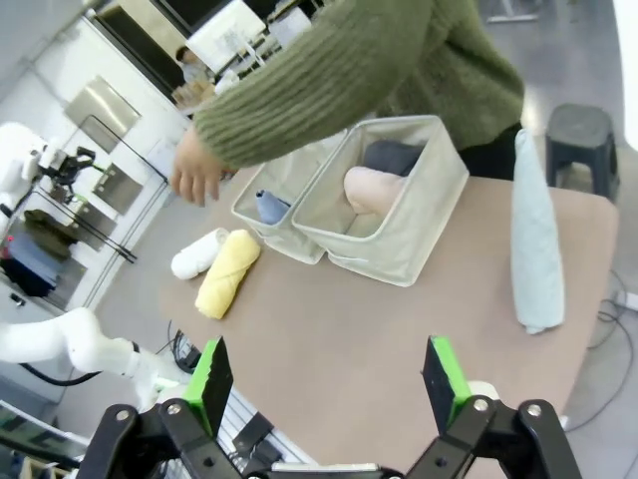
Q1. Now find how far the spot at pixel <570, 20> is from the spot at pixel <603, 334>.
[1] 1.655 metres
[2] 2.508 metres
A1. 2

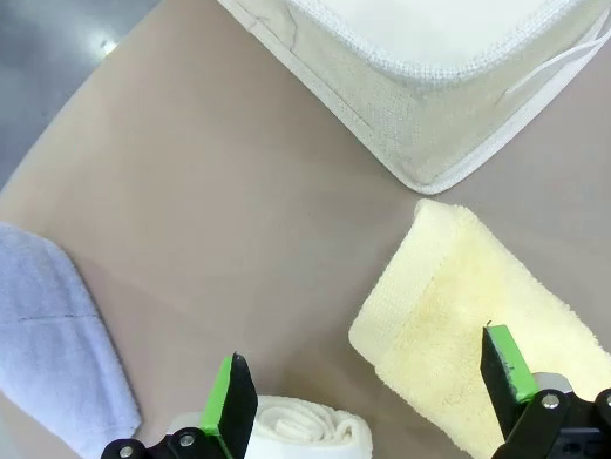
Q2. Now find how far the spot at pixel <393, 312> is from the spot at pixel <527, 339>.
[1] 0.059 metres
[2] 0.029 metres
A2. 1

